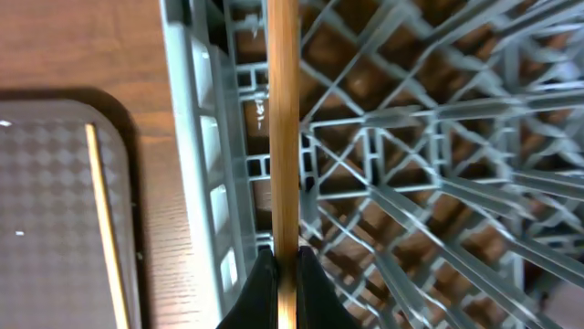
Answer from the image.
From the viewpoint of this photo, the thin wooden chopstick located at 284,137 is 8.5 centimeters away.
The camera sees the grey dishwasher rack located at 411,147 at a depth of 21.9 centimeters.
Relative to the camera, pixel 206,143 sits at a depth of 15.2 centimeters.
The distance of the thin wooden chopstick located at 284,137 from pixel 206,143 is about 7.9 centimeters.
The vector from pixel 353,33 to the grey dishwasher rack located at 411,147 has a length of 9.5 centimeters.
